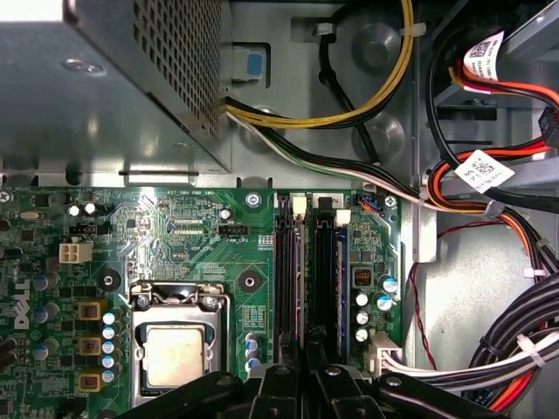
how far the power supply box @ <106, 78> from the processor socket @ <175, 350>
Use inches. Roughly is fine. 6 in.
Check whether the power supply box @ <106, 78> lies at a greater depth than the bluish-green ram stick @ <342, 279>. No.
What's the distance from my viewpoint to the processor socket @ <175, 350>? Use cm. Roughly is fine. 18 cm.
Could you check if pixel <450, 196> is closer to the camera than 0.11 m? No.
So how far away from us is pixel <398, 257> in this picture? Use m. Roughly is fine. 0.18 m.
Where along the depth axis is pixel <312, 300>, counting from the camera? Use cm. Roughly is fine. 17 cm.
